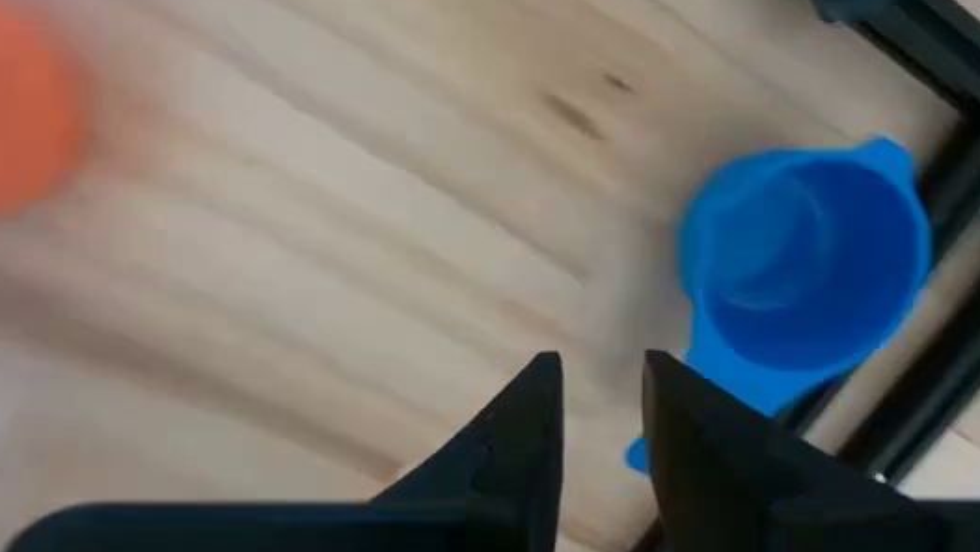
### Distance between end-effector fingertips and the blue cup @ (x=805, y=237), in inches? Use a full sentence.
The blue cup @ (x=805, y=237) is located 7 inches from the end effector's fingertips.

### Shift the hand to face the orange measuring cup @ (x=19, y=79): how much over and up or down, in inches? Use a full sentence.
To aim the arm at the orange measuring cup @ (x=19, y=79), jog it 8 inches left and 2 inches up.

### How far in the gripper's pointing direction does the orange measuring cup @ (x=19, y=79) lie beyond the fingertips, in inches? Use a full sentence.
Counting only the direction the gripper points, the orange measuring cup @ (x=19, y=79) is ahead of the jaw tips by 5 inches.

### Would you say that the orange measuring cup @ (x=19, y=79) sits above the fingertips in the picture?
Yes.

